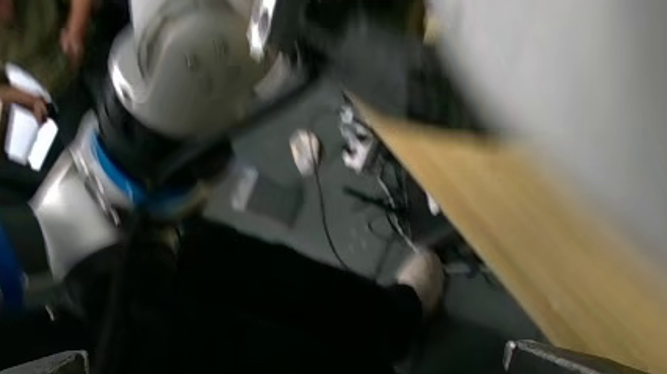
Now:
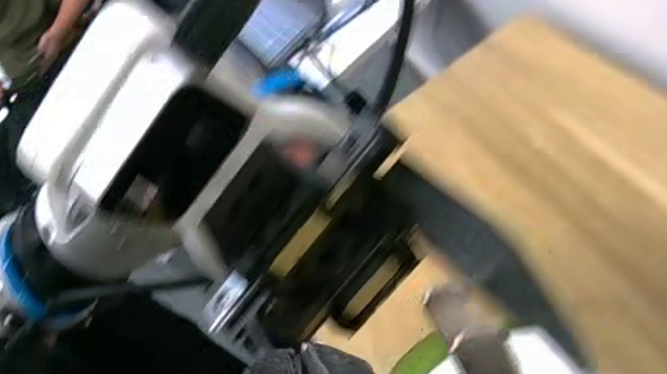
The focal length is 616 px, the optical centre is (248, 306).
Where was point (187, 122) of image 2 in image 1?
moved
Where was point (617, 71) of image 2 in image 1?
out of view
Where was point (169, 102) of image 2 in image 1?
out of view
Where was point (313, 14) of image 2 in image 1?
out of view
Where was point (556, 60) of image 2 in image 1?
out of view
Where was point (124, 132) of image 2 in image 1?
out of view
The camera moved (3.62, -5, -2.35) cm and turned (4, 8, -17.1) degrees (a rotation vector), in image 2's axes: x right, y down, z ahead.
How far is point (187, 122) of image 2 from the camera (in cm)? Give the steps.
In image 1: it moved, so can't triangulate
Estimated depth ~ 13.9 cm
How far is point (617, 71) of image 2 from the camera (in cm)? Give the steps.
In image 1: out of view, so can't triangulate
Estimated depth ~ 45.3 cm
